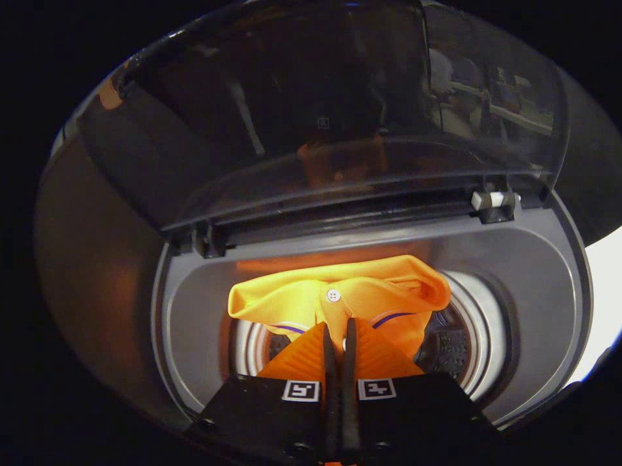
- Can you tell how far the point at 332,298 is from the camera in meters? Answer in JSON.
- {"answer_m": 0.132}
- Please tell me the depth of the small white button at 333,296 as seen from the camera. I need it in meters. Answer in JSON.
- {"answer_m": 0.133}
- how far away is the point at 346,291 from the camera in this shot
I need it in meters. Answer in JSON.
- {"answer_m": 0.132}
